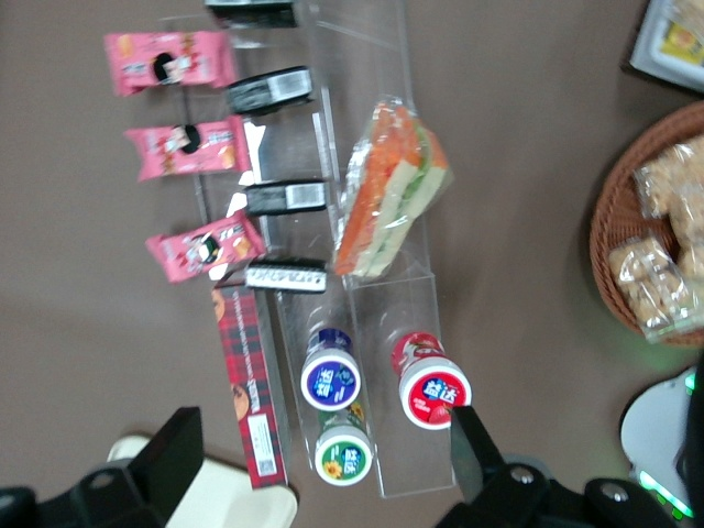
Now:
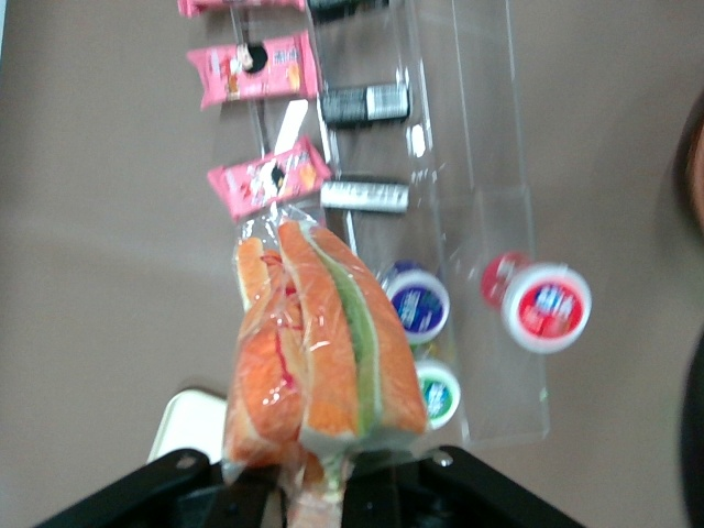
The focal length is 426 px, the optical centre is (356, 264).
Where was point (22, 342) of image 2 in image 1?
out of view
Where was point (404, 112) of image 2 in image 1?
[321, 207]
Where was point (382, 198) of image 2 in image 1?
[302, 281]
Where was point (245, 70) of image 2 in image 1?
[181, 150]
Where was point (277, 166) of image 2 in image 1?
[212, 238]
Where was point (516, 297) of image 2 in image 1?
[407, 387]
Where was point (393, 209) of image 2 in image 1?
[312, 289]
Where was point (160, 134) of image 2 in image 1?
[102, 197]
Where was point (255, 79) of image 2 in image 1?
[191, 159]
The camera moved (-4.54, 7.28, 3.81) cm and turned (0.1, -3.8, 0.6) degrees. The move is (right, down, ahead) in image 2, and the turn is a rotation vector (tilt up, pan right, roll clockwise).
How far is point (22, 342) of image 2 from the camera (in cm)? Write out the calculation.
In image 1: out of view, so can't triangulate
Depth ≈ 54.1 cm
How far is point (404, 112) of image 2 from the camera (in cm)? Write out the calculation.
In image 1: (321, 207)
Lens distortion: small
Corrected for the turn = (321, 207) rotated by (-0.1, 3.8, -0.6) degrees = (349, 208)
Disparity in y = 208 - 112 = 96 px
Pixels from centre = 208 - 264 = -56 px
Depth = (focal length * move down - pixels from centre * move ahead) / disparity = (426 * 7.28 - (-56) * 3.81) / 96 = (3101.28 - (-213.36)) / 96 = 3314.64 / 96 = 34.5 cm
